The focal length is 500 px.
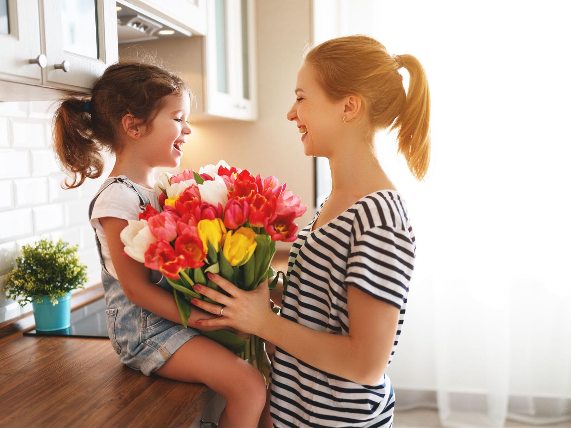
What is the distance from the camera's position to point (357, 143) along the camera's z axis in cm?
112

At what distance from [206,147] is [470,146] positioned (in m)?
1.42

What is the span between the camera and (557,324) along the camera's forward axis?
2.53 m

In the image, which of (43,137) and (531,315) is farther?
(531,315)

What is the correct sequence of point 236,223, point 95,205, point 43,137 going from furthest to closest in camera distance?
point 43,137 → point 95,205 → point 236,223

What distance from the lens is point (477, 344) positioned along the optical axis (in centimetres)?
264

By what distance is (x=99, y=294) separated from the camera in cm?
188

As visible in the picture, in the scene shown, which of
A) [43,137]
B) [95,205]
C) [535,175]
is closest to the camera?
[95,205]

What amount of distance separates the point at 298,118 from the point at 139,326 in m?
0.61

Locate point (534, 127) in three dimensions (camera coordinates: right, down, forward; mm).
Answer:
(1242, -430, 2466)

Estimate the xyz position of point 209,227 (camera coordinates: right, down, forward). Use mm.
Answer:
(-142, 25, 934)

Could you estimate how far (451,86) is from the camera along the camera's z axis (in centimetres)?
254

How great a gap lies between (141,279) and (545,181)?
7.05ft

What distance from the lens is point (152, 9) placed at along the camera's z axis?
5.09 ft

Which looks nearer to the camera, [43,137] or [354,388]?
[354,388]

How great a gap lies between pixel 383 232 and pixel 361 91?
341 millimetres

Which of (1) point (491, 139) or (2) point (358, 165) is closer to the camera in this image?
(2) point (358, 165)

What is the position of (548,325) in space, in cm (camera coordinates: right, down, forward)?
(135, 58, 255)

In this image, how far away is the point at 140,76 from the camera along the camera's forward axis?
1.28m

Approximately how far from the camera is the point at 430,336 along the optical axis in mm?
2691

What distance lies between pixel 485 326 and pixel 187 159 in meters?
1.87

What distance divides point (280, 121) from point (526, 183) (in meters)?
1.31

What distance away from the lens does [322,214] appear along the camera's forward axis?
3.85ft
